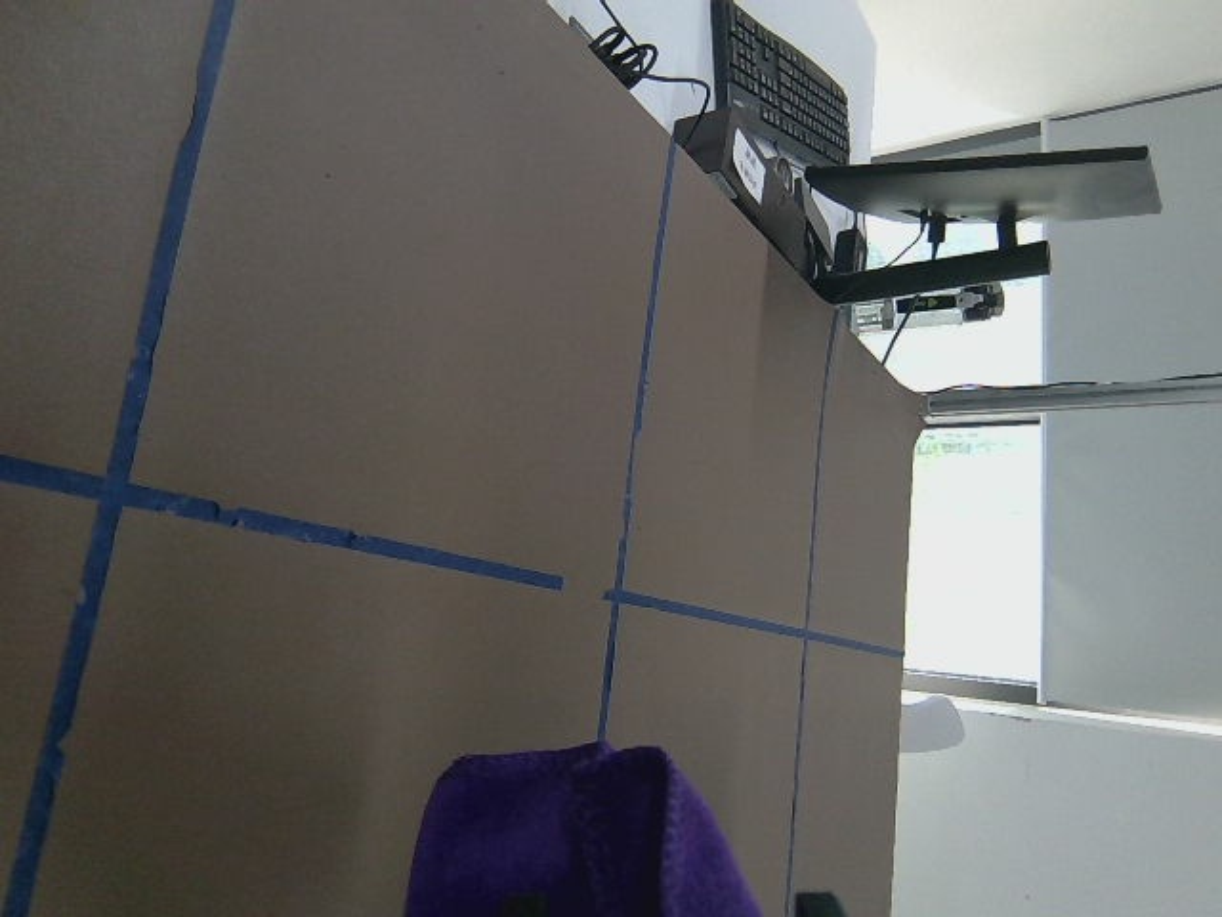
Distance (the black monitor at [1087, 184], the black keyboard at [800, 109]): 0.398 m
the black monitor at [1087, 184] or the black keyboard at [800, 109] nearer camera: the black monitor
